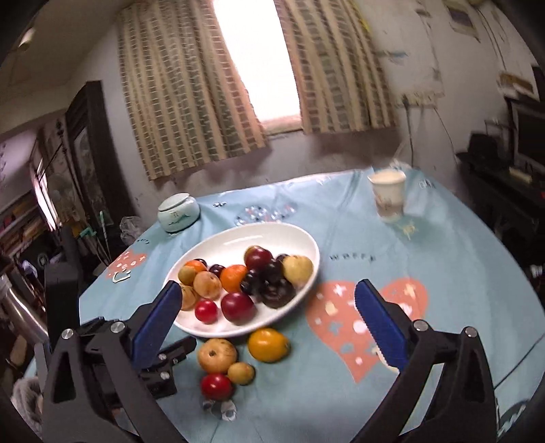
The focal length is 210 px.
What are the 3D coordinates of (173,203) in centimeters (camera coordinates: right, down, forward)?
(-28.2, -5.5, 57.0)

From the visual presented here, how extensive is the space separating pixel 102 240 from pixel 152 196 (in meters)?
0.715

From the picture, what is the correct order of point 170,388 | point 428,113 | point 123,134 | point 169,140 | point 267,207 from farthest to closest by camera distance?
point 123,134, point 169,140, point 428,113, point 267,207, point 170,388

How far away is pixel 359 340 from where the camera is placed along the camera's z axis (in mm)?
185

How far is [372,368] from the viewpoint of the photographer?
0.150 m

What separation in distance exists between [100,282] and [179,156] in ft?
3.149

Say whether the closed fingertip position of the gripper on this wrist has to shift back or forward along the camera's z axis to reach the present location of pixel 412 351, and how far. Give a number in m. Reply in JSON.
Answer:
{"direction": "back", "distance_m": 0.078}

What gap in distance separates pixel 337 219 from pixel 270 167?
81.4cm

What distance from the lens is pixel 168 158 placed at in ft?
3.763

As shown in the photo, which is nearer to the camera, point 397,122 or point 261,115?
point 397,122

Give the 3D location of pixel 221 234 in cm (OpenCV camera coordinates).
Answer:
(-9.8, 2.5, 42.0)

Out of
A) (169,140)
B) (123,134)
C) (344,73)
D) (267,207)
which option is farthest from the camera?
(123,134)

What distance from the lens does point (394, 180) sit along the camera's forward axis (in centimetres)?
31.1

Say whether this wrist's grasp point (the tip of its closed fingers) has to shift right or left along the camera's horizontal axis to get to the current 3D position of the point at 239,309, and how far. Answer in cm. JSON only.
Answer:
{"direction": "left", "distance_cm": 3.7}

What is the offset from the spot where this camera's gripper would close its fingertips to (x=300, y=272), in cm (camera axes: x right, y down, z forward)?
(3.5, 2.3, 11.6)

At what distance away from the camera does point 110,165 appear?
1264 millimetres

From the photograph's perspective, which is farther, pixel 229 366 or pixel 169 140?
pixel 169 140

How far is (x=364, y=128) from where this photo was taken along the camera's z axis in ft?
2.541

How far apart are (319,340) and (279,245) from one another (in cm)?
19.8

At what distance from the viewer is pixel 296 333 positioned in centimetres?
21.9

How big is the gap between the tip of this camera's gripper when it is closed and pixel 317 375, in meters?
0.130

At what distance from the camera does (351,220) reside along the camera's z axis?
39.0 centimetres

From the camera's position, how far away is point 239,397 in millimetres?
158

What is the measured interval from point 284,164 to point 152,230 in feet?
2.498

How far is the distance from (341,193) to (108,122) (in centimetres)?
179.0

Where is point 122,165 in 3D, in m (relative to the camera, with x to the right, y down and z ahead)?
(-1.192, -0.464, 1.347)

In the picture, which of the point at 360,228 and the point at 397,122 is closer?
the point at 360,228
